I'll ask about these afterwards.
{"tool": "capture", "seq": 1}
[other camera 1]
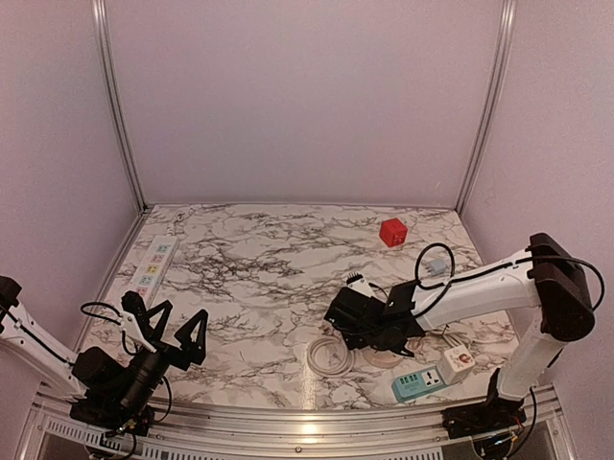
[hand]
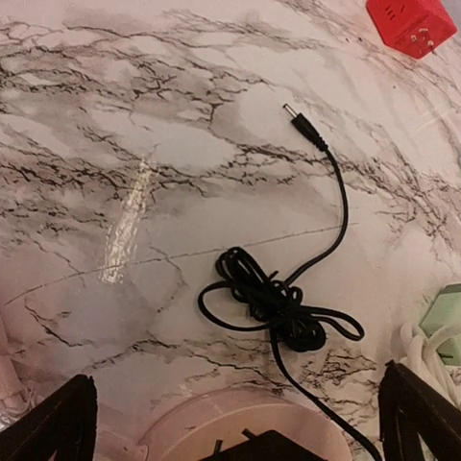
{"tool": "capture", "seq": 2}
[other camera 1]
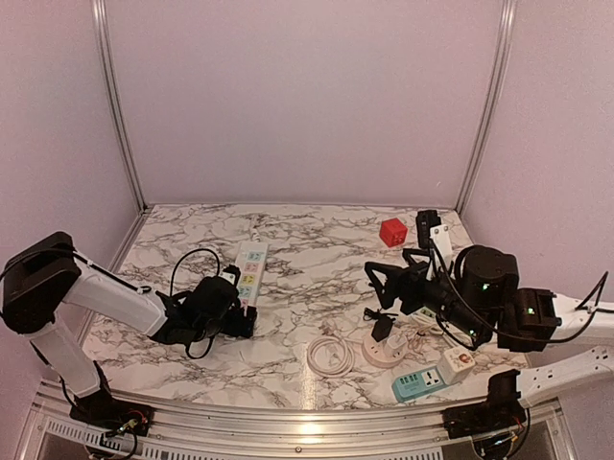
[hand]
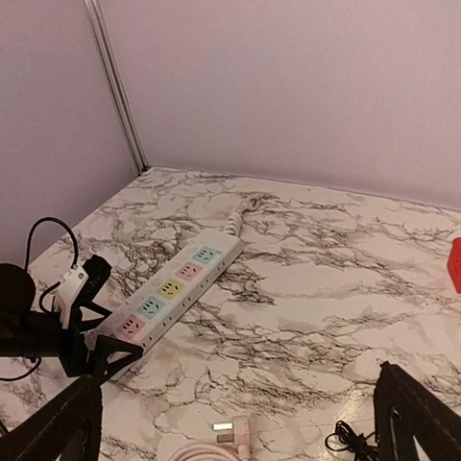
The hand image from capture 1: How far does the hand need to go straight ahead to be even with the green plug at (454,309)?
7.2cm.
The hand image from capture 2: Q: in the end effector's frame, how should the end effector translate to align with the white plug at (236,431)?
Right by 0.6cm / down by 22.6cm.
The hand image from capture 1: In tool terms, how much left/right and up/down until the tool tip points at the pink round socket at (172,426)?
Left by 2.3cm / down by 2.9cm.
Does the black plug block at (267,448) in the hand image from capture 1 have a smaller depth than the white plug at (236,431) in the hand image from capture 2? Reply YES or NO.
YES.
